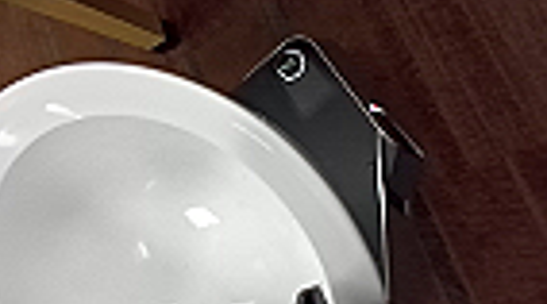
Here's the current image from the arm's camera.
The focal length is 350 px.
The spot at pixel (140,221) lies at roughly 17.9 centimetres from the camera.
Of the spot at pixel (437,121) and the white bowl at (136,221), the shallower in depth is the white bowl at (136,221).
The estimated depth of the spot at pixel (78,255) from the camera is 17.7 centimetres.
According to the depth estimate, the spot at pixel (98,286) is 17.6 centimetres from the camera.
